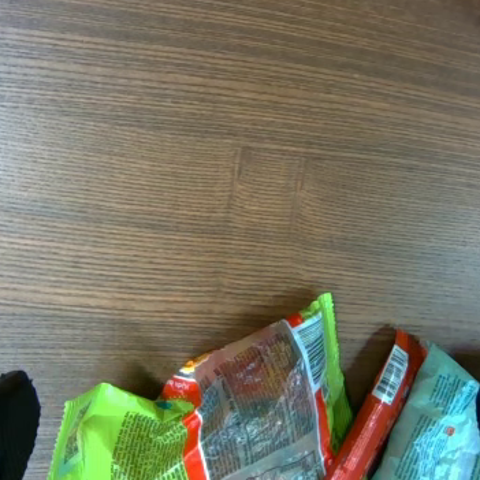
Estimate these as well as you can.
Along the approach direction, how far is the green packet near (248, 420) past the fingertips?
Something like 87mm.
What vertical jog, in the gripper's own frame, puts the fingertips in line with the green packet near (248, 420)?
The gripper should go 106mm down.
